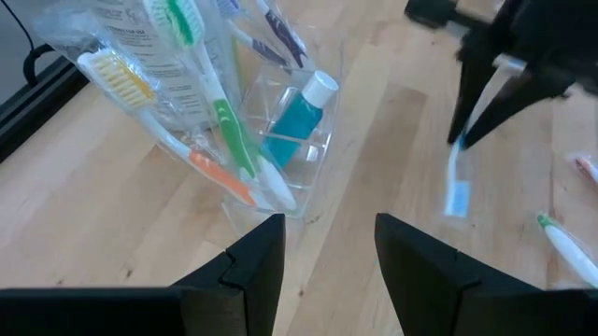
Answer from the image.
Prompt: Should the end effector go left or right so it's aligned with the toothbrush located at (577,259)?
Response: right

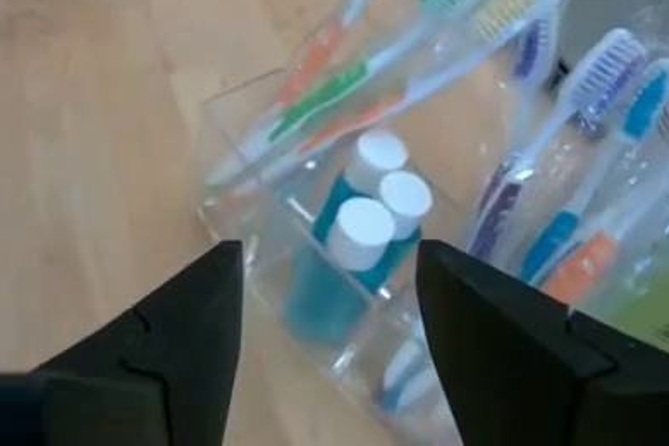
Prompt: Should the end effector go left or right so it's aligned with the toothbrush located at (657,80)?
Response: right

